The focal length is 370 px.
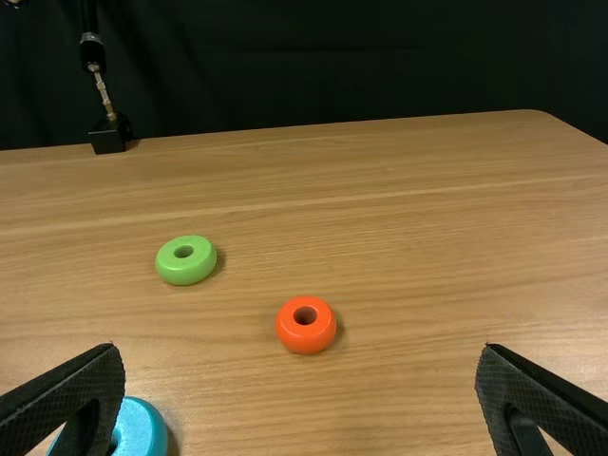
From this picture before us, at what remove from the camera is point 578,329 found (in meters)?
0.266

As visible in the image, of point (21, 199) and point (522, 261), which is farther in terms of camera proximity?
point (21, 199)

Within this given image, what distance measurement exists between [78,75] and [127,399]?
621mm

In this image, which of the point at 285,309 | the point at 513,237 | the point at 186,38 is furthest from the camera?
the point at 186,38

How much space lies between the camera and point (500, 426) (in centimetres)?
8.3

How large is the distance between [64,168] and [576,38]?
85.3 centimetres

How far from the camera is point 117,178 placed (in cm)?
48.8

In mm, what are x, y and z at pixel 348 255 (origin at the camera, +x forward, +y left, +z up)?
(344, -47, -24)

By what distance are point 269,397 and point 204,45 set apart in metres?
0.596

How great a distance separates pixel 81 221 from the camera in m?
0.410

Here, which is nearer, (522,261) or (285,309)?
(285,309)

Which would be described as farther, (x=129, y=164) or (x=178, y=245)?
(x=129, y=164)

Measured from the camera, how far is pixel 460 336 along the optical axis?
0.873ft

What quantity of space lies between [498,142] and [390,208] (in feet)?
0.793

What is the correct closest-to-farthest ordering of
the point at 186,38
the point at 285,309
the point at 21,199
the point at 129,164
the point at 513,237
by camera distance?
the point at 285,309
the point at 513,237
the point at 21,199
the point at 129,164
the point at 186,38

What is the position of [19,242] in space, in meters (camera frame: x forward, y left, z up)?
(0.384, 0.293, -0.014)

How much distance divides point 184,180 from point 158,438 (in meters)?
0.331

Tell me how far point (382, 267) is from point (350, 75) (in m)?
0.453

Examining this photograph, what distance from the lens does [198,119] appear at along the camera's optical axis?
702 millimetres

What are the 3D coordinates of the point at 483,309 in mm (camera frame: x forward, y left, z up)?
(285, -144, -62)

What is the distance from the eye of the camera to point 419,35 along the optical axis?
62.2 cm

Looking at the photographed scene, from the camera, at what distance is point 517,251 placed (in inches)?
13.25

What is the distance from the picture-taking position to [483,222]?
37.4 cm
